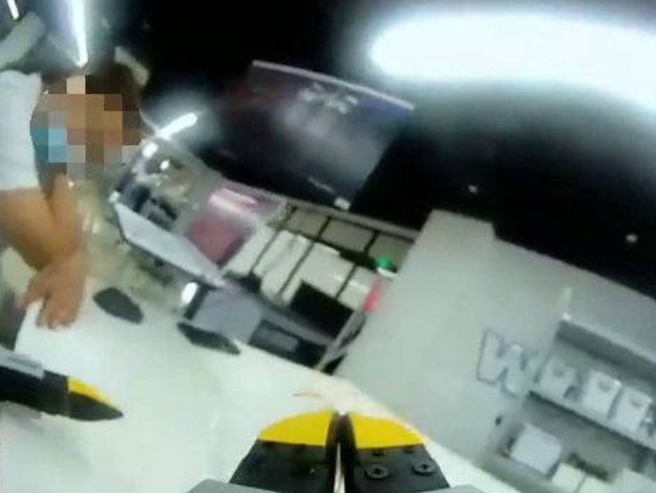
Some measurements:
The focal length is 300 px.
Seen from the camera, which is farther off, pixel 437,356 or pixel 527,346?
pixel 437,356
Using depth, how far is pixel 498,388 from pixel 400,120 in feet? Leave out the unit.
7.7
Give me the depth of pixel 400,120. Measure in feet. Leave out the unit.
2.4
Under 2ft from the camera, pixel 144,341?
Yep
